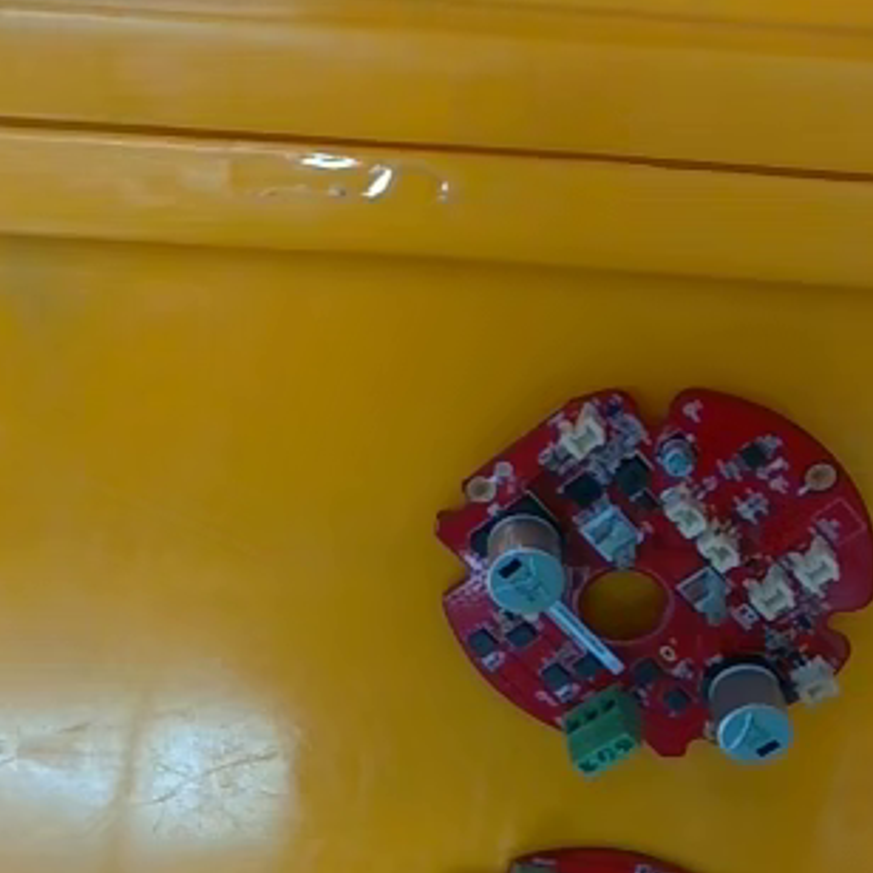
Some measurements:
Input: When the circuit board seen at (741, 528) is dragged toward the photo's centre, which side of it trails, left or right?
Output: right
Input: Which half of a mirrored copy of this photo contains the green terminal block seen at (599, 732), left or right?
Output: left
Input: Suppose the picture is rotated 270 degrees clockwise. Is the circuit board seen at (741, 528) then in the top or bottom half?
Output: top
